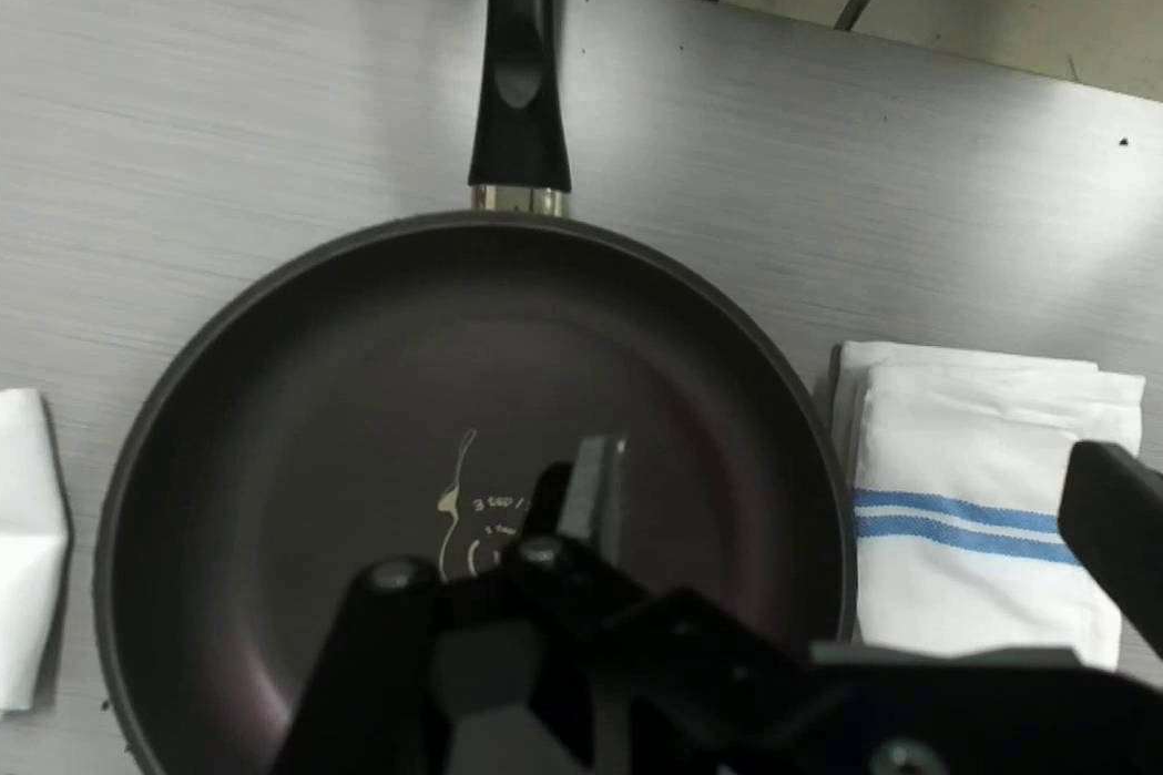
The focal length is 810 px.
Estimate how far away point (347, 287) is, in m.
0.362
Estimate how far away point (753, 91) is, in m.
0.402
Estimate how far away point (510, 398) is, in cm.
39.6
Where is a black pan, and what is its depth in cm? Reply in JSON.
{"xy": [465, 338], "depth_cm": 39.2}
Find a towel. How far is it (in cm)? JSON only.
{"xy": [21, 521], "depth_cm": 36.4}
